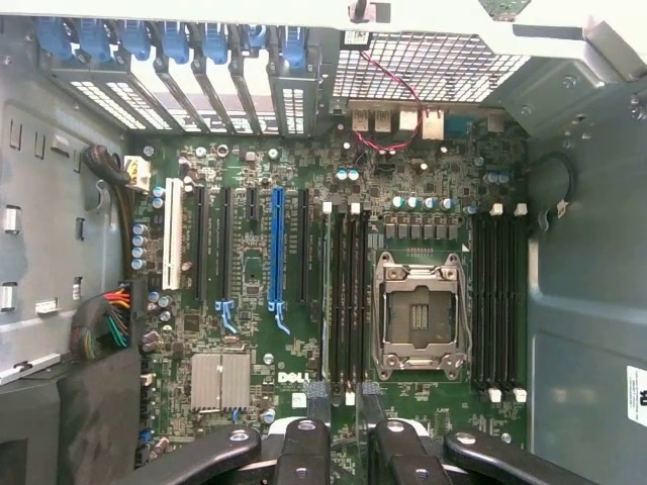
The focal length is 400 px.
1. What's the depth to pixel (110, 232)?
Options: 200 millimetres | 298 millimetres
298 millimetres
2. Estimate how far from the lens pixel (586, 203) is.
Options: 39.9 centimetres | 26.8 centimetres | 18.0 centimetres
26.8 centimetres
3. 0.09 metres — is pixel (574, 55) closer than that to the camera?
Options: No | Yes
No
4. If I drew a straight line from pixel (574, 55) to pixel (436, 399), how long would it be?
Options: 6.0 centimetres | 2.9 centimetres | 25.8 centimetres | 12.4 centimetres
25.8 centimetres
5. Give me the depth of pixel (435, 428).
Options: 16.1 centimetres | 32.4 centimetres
32.4 centimetres
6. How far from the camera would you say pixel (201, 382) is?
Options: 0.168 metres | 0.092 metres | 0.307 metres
0.307 metres
